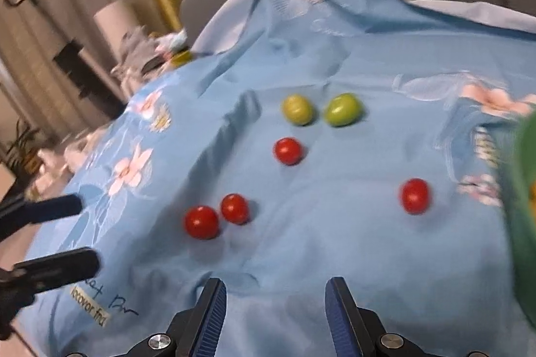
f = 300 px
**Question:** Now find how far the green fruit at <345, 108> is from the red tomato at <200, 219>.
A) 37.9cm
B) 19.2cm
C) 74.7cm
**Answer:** B)

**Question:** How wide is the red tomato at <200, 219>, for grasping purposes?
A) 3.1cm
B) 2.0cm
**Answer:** A)

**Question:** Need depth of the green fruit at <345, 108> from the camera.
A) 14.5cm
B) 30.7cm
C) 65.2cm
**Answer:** B)

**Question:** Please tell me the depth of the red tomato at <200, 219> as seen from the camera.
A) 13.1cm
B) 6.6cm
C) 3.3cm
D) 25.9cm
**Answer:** D)

